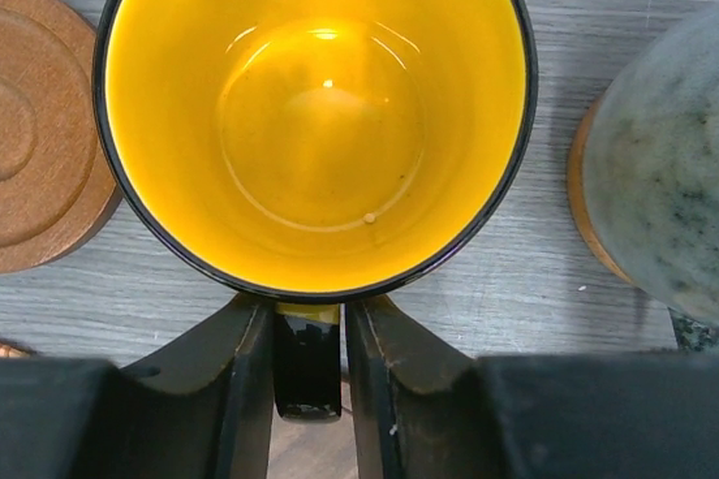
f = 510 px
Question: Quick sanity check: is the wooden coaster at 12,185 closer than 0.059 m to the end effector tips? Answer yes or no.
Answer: No.

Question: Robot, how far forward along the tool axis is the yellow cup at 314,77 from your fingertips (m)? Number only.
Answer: 0.035

